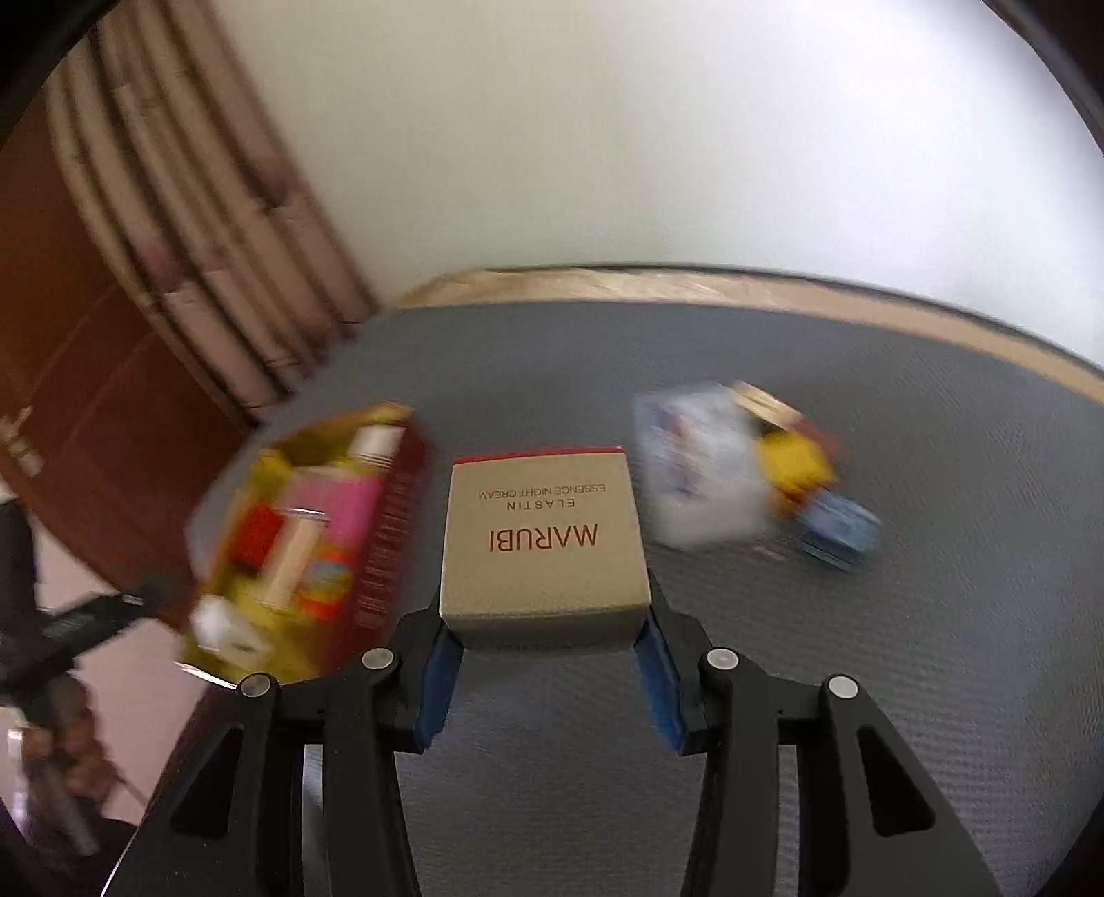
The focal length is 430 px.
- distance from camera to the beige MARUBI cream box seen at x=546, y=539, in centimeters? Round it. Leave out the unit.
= 9
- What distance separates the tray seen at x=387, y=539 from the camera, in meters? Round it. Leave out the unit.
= 0.28
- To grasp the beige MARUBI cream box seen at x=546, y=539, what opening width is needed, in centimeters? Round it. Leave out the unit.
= 5
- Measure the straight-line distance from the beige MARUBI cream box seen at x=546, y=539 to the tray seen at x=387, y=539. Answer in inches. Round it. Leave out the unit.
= 9
